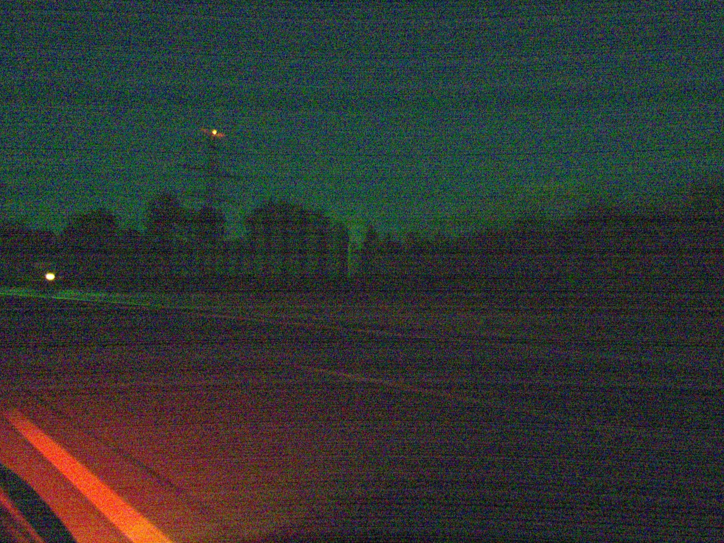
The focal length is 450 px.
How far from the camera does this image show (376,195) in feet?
132

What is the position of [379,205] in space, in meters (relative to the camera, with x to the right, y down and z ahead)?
(1.57, -5.67, 40.03)

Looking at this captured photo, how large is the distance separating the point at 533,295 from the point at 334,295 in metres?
6.12

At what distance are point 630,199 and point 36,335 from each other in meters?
32.0

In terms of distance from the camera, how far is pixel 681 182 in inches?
1098

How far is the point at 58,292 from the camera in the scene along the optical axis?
3421cm

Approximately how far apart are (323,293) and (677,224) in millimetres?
23863

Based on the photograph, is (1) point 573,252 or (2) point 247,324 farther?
(1) point 573,252

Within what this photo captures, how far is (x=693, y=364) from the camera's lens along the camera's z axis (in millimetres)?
6340

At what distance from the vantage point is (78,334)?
11918mm

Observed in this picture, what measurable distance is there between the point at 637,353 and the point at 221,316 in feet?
41.1

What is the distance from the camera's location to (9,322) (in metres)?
15.7

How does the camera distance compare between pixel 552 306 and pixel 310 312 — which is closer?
pixel 552 306

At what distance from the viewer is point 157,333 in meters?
11.6

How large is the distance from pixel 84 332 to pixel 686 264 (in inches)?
1197

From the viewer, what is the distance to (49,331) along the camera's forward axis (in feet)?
42.0

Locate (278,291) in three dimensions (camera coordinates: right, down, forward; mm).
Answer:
(-2870, 671, 15753)

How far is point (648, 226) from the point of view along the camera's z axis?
87.7 feet

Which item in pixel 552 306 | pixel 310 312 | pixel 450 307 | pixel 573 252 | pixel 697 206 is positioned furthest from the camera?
pixel 573 252

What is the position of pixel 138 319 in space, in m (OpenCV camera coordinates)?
(-7.47, 1.57, 15.50)

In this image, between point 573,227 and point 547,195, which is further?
point 547,195

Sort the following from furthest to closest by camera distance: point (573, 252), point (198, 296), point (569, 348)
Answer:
point (573, 252), point (198, 296), point (569, 348)

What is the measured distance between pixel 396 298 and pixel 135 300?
17.6 meters
